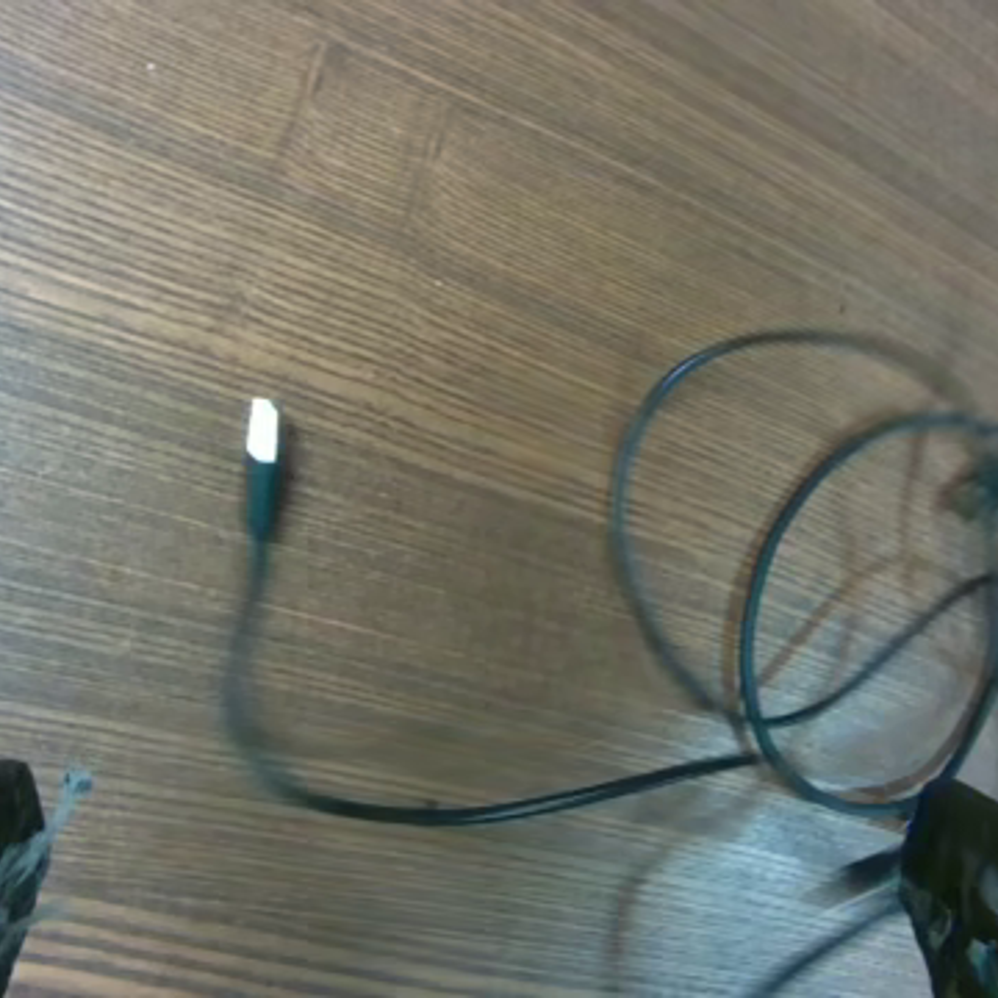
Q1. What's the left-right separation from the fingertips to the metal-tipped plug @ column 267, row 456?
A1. 5.4 centimetres to the left, approximately.

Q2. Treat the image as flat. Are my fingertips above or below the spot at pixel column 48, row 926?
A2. In the image, the fingertips are above the spot at pixel column 48, row 926.

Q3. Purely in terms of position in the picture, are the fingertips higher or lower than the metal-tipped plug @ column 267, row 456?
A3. The fingertips are lower in the picture.

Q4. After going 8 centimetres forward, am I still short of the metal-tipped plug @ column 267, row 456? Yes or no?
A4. Yes

